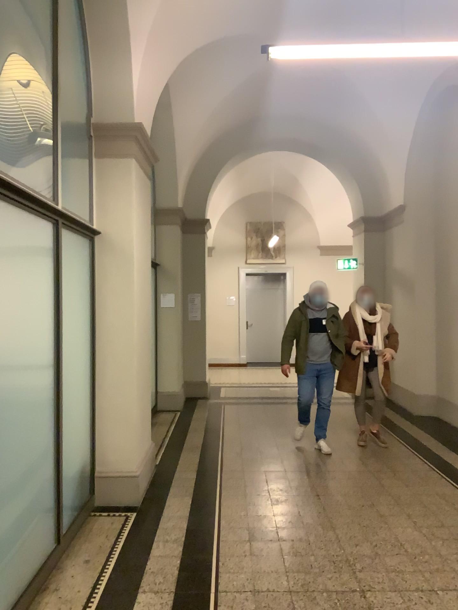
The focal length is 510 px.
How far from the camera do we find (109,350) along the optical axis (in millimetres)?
4094

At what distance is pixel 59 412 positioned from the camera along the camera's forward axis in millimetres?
3143

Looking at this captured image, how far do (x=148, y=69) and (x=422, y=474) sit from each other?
175 inches

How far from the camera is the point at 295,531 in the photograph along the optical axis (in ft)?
11.5

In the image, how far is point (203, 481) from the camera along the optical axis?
4469 millimetres

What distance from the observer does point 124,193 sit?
408 centimetres

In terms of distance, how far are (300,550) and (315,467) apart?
5.36ft

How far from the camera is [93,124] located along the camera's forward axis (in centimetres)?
408

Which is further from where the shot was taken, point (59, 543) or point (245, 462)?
point (245, 462)

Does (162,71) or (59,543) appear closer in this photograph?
(59,543)

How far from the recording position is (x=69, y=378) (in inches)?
143

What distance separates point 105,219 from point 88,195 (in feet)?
0.74

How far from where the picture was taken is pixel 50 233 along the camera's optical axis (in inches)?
118

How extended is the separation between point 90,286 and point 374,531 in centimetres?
281

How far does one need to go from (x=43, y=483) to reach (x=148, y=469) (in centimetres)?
162

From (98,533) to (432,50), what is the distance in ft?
12.0

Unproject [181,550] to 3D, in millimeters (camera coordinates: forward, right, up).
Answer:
(3246, -299, -1615)

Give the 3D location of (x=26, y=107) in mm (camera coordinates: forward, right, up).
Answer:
(2699, -1073, 1018)

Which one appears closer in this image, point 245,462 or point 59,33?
point 59,33

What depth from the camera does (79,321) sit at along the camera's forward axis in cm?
390

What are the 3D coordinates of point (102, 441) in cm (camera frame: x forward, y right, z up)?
(410, -101, -115)
